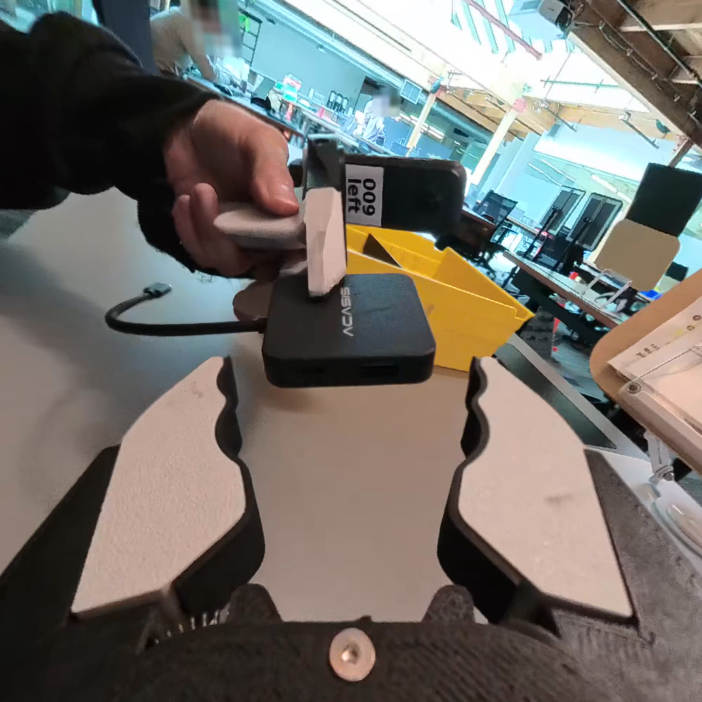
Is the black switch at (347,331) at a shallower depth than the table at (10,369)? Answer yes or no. yes
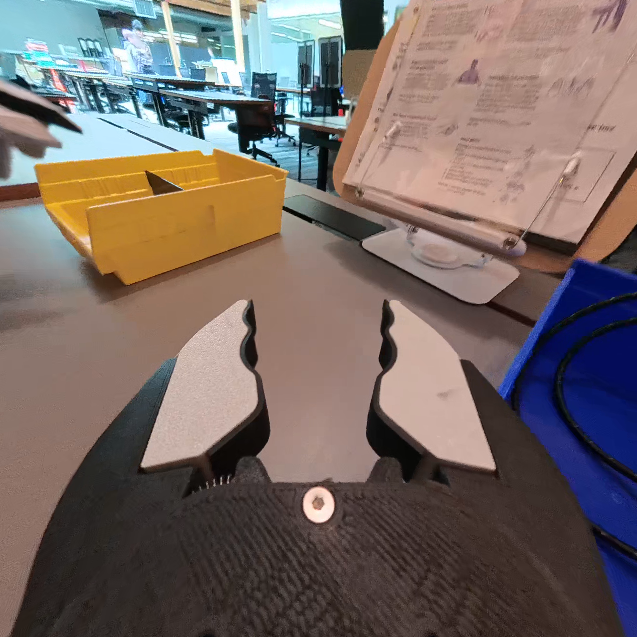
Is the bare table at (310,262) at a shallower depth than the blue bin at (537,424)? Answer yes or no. no
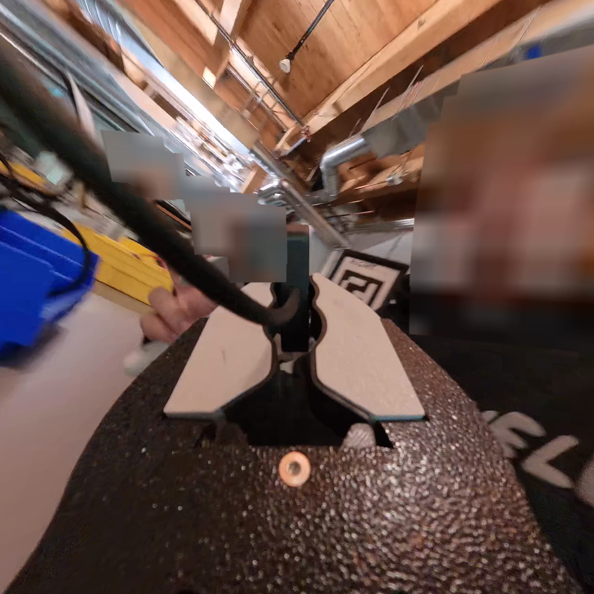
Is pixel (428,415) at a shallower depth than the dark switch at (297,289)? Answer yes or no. yes
